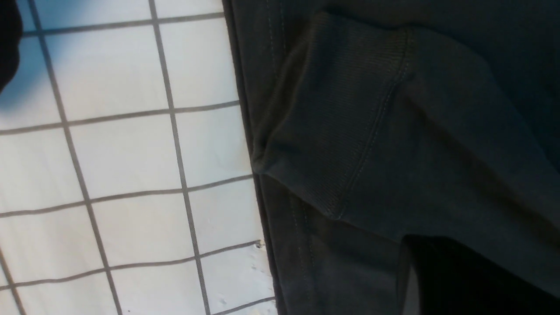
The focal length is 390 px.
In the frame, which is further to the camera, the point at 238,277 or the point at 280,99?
the point at 238,277

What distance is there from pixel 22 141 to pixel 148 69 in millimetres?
66

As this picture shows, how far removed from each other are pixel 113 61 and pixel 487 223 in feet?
0.698

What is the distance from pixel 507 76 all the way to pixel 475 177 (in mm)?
56

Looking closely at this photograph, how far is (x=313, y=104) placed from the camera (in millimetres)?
197

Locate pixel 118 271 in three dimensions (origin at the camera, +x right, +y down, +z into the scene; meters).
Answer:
(-0.087, 0.058, 0.211)

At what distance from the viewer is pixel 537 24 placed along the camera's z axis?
202 mm

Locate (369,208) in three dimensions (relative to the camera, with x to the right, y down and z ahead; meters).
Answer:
(0.048, 0.025, 0.216)

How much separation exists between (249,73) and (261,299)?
0.132 metres

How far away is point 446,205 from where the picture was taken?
0.221 meters

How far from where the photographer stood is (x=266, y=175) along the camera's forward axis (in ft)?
0.676

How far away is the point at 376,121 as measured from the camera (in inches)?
7.89

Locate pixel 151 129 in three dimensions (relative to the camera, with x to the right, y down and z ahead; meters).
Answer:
(-0.062, -0.016, 0.189)

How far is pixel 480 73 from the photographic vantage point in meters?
0.202

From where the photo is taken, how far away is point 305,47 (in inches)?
7.36

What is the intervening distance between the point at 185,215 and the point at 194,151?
0.036m

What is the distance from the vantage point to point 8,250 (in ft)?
0.644

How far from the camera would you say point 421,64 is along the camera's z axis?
0.194 m

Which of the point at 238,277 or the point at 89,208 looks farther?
the point at 238,277

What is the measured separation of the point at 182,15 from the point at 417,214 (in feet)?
0.520
